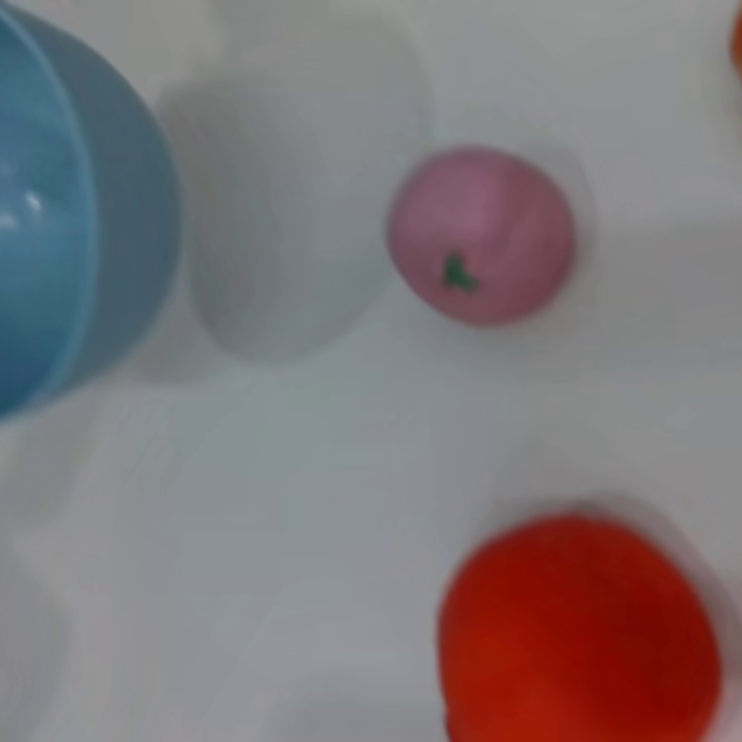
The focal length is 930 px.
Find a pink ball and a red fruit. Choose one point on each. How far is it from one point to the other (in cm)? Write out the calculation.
Pink ball: at (481, 223), depth ~ 30.4 cm
Red fruit: at (577, 634), depth ~ 24.8 cm
Offset in the image plane ~ 12.1 cm
Depth offset = 30.4 - 24.8 = 5.6 cm
Distance = sqrt(offset in the image plane**2 + depth offset**2) = sqrt(12.1**2 + 5.6**2) = 13.3 cm
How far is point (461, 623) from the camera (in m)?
0.263
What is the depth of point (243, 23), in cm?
46.6
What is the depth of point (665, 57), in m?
0.328
